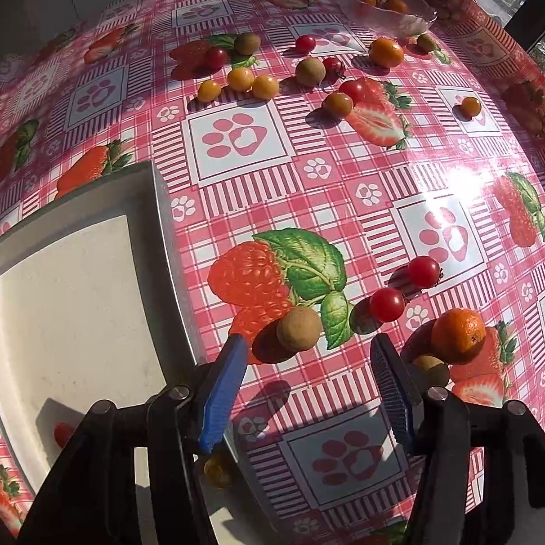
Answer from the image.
If the wrist camera were aimed at the orange @ (x=459, y=330), which way should it pan to aim at the red fruit @ (x=247, y=275), left or right?

left

Would it be false to say the orange @ (x=459, y=330) is to the left of the red fruit @ (x=247, y=275) from the camera's view?

yes

